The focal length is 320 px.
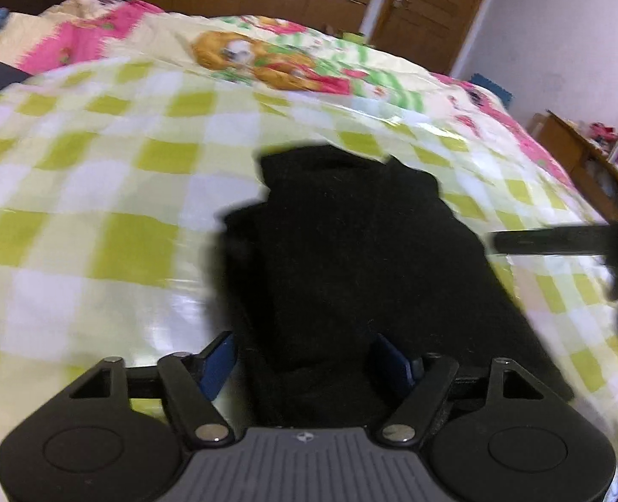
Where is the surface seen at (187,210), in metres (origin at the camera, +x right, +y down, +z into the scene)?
(-0.088, -0.030, 0.216)

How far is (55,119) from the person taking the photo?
25.2 centimetres

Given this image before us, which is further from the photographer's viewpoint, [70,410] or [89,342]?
[89,342]

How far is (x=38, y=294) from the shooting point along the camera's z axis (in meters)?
0.14

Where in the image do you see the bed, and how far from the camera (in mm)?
(88,241), 172 mm

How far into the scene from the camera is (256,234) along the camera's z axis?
0.17 m

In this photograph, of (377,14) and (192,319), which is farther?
(377,14)

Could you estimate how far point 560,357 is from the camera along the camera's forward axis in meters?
0.23

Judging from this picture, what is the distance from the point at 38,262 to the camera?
0.15m

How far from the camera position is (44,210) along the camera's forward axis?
0.574 ft

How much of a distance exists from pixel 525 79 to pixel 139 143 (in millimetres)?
2656

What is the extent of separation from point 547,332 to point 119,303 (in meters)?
0.38

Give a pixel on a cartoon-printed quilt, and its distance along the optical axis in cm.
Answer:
[285, 62], 53.4 cm

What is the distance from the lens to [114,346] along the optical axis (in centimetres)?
14.0

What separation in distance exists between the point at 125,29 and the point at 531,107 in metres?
2.46

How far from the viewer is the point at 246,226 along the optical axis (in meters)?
0.18

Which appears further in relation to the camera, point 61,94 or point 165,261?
point 61,94

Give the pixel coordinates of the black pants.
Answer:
(357, 258)

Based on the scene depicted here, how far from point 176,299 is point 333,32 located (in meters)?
2.11

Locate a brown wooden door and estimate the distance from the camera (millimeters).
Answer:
(421,16), 2062 millimeters

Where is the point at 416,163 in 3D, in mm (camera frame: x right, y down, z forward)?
(139, -114, 383)
